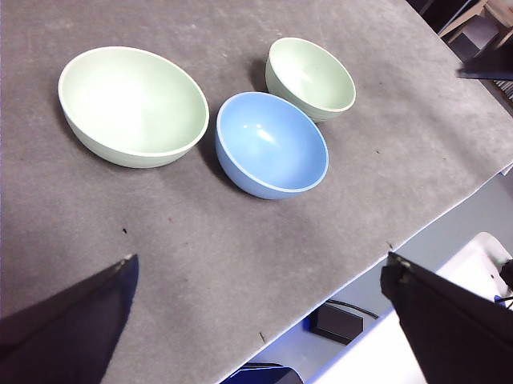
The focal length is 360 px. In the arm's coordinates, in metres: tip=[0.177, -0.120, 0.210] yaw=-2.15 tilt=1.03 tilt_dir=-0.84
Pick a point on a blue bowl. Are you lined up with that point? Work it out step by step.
Blue bowl: pixel (272, 144)
Spot straight below the gripper: (161, 368)
Gap right in the image: about 0.097 m
Gap up in the image: about 0.264 m
Image right, in the arm's axes = (cos(yaw), sin(yaw)) = (cos(-2.15), sin(-2.15)) = (-0.547, -0.837)
Image up, in the arm's axes = (-sin(yaw), cos(yaw)) = (0.837, -0.547)
Move = gap right * image right + gap up * image up = 0.097 * (-0.547, -0.837) + 0.264 * (0.837, -0.547) = (0.168, -0.226) m
New position = tip + move = (0.177, -0.120) + (0.168, -0.226) = (0.345, -0.346) m
Length of the move = sqrt(0.168^2 + (-0.226)^2) = 0.282 m
Lined up (within 0.02 m)? 0.282 >= 0.02, so no
